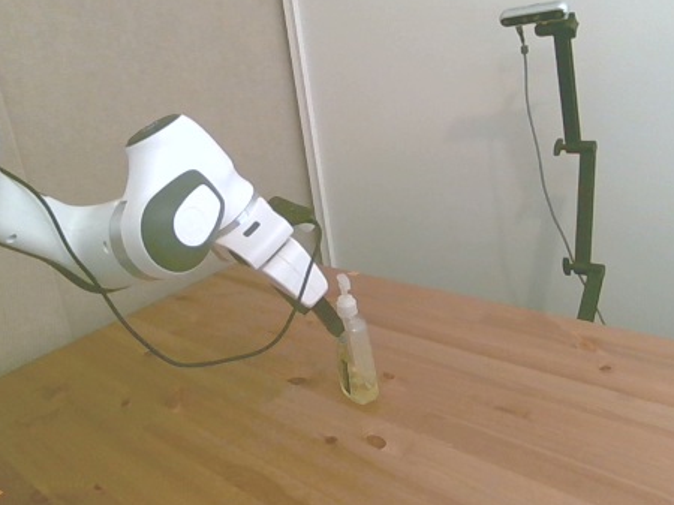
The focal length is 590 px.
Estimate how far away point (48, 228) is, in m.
0.60
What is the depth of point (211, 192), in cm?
61.9
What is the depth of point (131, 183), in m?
0.60
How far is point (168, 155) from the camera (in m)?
0.61
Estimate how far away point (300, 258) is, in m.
0.66
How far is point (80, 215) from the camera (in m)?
0.63
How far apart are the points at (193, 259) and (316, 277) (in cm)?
14.7
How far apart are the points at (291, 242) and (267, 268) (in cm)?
4.0
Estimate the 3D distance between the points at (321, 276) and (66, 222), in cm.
27.9
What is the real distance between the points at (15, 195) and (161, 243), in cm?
15.0
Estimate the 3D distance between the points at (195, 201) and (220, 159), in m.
0.08
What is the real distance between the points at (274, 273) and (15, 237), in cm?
25.8
